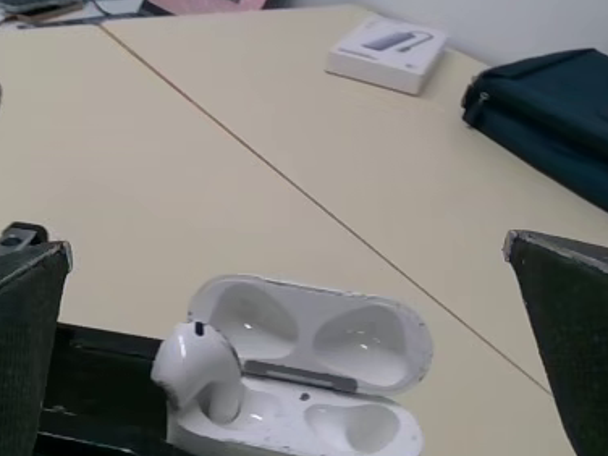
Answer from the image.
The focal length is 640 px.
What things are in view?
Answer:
An open white case with one earbud, a small white box, a dark zippered pouch, a black object beside the case, a pinkish item at the far edge, and dark gripper fingers.
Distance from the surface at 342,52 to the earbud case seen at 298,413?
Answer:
About 57.2 centimetres.
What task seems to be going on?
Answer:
Putting earbuds into or taking them out of their case
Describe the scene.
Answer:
A pale tabletop with a thin dark seam running across it is seen between two dark, textured gripper fingers. In the foreground, an open white case has a single white earbud at its left side, next to a black object. Farther back are a white box with a picture of a device on it and a dark fabric pouch.
